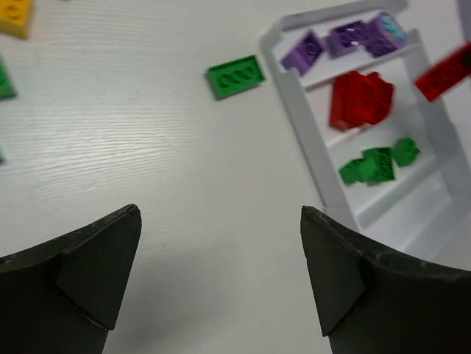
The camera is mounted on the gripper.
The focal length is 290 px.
Looking at the gripper, is the yellow brick at (15,15) off to its left or its right?
left
Right or left: which way to slide the gripper toward the red studded plastic brick at (444,73)?
right
Determine the axial distance between the fingertips and the white tray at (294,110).
198 millimetres
What is the remaining forward travel for the fingers to reach the red studded plastic brick at (444,73)?
214 millimetres
how much do we shift the wrist sideways to center the fingers on the white tray
80 millimetres right
Along the approach vector, what's the offset from the TCP to the loose flat green brick at (235,75)?
208 millimetres
